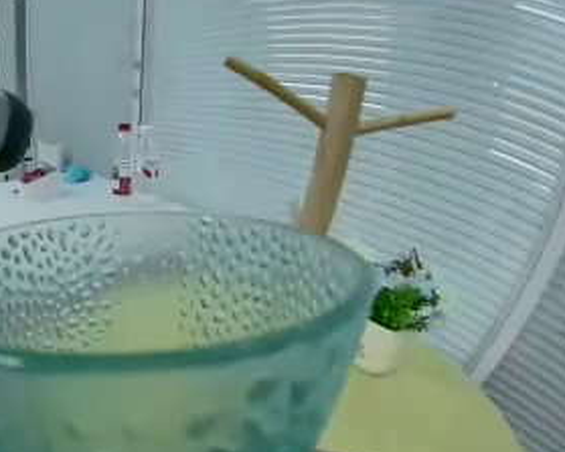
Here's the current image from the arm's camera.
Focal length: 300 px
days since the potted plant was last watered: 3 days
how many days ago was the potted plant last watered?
it was last watered 3 days ago.
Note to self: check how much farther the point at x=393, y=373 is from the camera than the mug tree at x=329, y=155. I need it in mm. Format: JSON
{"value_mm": 290}
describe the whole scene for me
a translucent bluish-green glass with a bumpy pattern fills the lower left, in front of a wooden stand with two branches. a green plant in a white pot sits to the right on a yellowish table, and pale blinds cover the background. further back on the left there's a white surface with bottles and a few other small items.
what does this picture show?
a bluish-green textured glass vessel close to the camera, with a wooden stand with two arms and a small potted plant behind it on a yellowish round-edged table.
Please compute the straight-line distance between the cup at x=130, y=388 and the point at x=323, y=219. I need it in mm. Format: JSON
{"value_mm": 181}
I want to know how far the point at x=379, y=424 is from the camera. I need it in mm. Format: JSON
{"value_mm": 379}
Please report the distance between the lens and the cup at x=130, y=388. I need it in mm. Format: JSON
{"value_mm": 40}
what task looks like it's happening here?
it looks like a glass vessel is being moved near a wooden stand, maybe to hang it there, though the photo alone doesn't confirm that.
